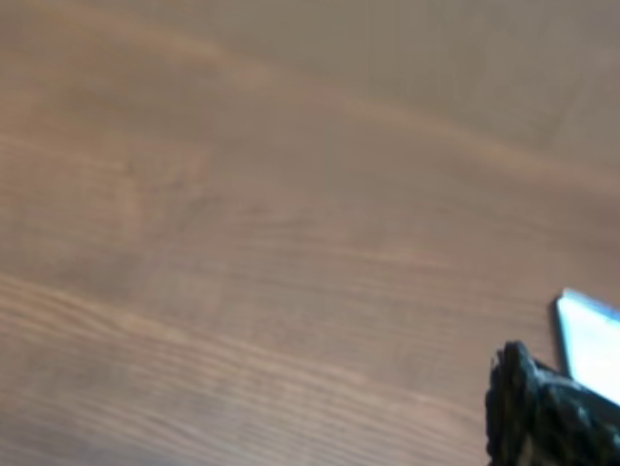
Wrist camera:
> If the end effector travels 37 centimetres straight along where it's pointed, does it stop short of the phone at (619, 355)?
No
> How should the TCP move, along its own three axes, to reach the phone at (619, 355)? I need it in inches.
Move the gripper 9.2 inches right, 6.6 inches down and 7.2 inches forward.
